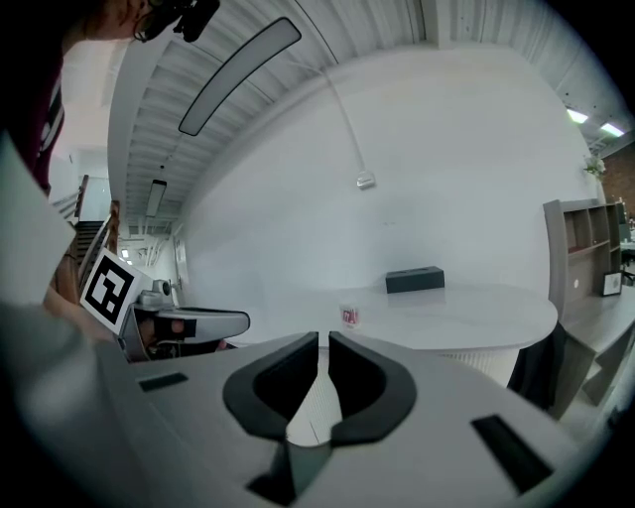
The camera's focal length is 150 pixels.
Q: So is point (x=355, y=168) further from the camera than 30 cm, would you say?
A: Yes
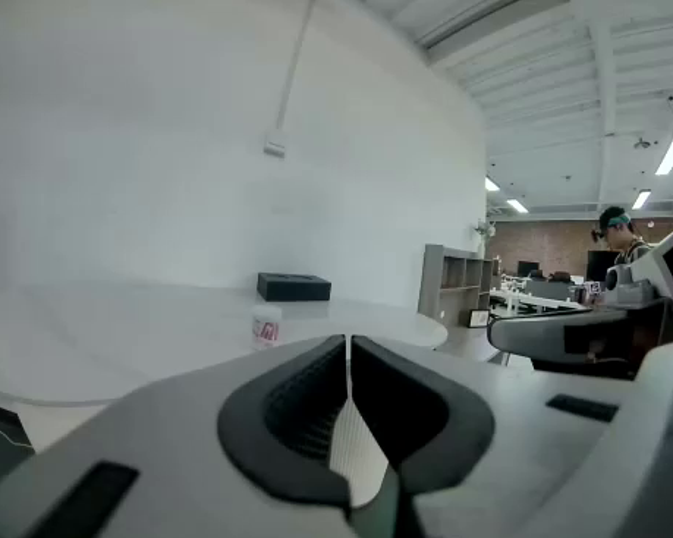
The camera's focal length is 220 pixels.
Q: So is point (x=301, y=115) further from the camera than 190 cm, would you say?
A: No
